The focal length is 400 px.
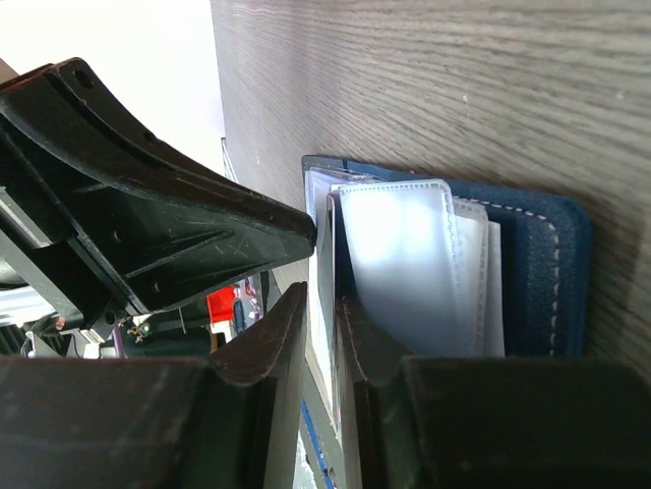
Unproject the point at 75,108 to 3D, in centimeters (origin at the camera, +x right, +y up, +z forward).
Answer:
(-9.4, 5.1, 14.7)

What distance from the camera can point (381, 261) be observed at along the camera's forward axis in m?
0.111

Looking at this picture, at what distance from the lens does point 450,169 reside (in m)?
0.092

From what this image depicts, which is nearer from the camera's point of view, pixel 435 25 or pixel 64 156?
pixel 435 25

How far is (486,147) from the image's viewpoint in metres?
0.079

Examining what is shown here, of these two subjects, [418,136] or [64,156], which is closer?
[418,136]

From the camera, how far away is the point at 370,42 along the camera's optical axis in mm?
119

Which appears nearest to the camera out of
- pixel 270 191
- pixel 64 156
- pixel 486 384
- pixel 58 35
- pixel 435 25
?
pixel 486 384

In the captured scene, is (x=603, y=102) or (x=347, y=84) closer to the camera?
(x=603, y=102)

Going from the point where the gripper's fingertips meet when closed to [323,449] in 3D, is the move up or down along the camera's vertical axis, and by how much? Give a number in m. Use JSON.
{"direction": "down", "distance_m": 0.131}

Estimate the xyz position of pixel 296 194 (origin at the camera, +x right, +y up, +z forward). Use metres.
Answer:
(-0.018, 0.030, 0.241)

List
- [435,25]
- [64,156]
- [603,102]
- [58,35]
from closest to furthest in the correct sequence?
[603,102], [435,25], [64,156], [58,35]

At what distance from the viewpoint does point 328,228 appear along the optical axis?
0.495ft

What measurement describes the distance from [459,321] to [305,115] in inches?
5.66

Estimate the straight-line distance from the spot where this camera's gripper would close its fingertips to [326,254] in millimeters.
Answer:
15

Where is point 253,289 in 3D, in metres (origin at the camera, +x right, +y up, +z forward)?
(-0.092, -0.057, 0.502)

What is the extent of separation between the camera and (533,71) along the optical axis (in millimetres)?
66

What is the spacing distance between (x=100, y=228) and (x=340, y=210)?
96 millimetres

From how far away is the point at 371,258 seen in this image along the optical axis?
115mm

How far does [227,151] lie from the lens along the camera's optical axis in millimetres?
657

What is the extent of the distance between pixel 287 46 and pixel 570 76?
0.179 m

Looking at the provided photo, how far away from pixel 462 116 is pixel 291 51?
0.147 metres

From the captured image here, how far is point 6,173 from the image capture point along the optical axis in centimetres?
12.7

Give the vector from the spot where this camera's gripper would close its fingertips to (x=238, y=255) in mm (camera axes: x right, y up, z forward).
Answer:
(-36, 13, 26)

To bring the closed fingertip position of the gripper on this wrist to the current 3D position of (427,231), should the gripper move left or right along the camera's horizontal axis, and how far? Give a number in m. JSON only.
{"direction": "right", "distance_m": 0.026}

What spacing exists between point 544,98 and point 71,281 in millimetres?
169

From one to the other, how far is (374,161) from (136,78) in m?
0.641
